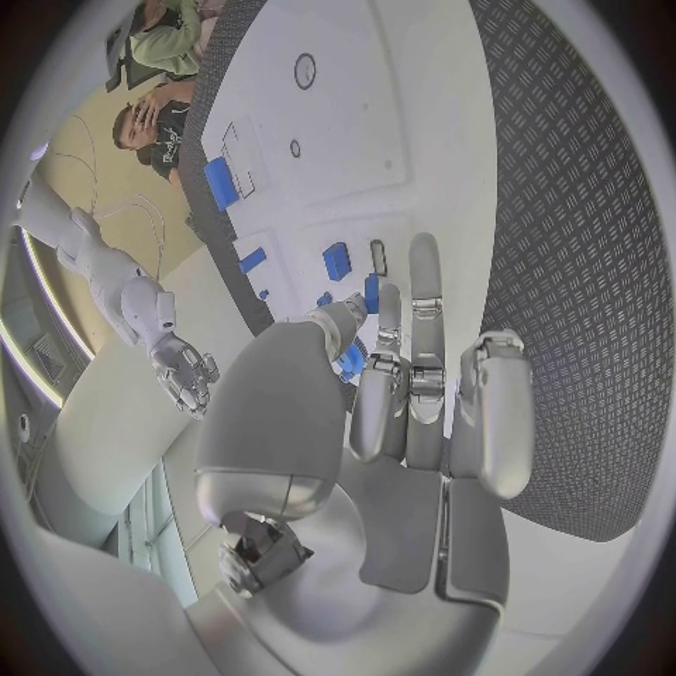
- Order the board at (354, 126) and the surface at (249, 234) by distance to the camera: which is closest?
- The nearer one is the board at (354, 126).
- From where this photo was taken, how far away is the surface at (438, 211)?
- I'd estimate 3.8in.
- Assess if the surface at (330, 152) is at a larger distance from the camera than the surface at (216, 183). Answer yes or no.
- No
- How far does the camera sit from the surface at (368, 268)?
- The depth is 5.9in.
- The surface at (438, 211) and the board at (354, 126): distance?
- The distance is about 2.7in.
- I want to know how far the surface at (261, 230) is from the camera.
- Its depth is about 9.5in.
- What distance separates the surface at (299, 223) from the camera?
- Depth: 7.2in.
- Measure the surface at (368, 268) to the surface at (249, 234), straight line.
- Best guess: 8.9in.
